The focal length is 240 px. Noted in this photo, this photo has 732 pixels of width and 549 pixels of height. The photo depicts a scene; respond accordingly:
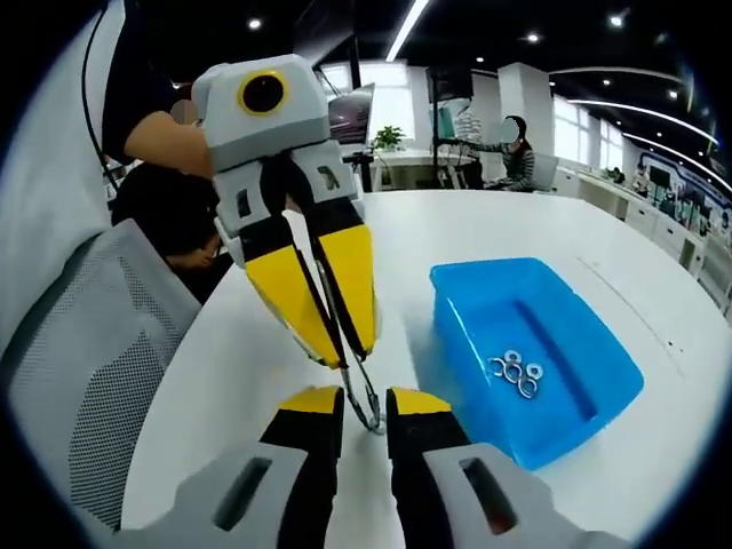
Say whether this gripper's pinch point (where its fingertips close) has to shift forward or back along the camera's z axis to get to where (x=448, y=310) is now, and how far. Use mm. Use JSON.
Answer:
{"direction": "forward", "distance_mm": 36}

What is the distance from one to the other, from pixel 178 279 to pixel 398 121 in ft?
14.40

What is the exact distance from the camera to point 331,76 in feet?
10.22

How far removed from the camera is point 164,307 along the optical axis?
21.2 cm

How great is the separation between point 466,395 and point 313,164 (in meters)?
0.17

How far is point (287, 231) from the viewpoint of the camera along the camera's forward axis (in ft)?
0.31

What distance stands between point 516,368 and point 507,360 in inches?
0.41

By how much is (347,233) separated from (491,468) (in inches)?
3.72

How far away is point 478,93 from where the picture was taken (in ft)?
10.18

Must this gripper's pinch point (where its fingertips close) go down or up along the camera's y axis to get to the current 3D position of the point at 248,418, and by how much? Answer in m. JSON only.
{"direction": "down", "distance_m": 0.038}

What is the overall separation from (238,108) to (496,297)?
0.25 m

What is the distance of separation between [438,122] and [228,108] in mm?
1874

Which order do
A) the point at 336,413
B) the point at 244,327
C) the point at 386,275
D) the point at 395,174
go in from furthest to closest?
the point at 395,174
the point at 386,275
the point at 244,327
the point at 336,413

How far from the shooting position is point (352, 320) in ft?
0.25

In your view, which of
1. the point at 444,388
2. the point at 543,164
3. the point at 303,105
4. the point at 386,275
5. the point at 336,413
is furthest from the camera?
the point at 543,164

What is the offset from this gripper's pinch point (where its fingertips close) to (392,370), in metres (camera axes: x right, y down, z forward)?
(0.015, 0.007, 0.048)

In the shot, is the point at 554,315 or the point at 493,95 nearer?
the point at 554,315

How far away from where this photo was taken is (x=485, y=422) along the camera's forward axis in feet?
0.35

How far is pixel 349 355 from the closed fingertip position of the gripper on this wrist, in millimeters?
66

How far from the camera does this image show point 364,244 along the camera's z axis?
0.09 metres

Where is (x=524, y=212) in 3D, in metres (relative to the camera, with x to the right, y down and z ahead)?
(0.387, -0.165, 0.490)

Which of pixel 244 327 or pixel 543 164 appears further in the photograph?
pixel 543 164

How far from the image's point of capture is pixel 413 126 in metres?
3.62

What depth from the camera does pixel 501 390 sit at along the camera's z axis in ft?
0.46

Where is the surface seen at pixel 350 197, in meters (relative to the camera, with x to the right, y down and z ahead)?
(-0.008, -0.038, 0.108)

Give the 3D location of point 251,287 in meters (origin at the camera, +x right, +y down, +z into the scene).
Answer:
(-0.149, 0.011, 0.286)

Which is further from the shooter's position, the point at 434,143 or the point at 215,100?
the point at 434,143
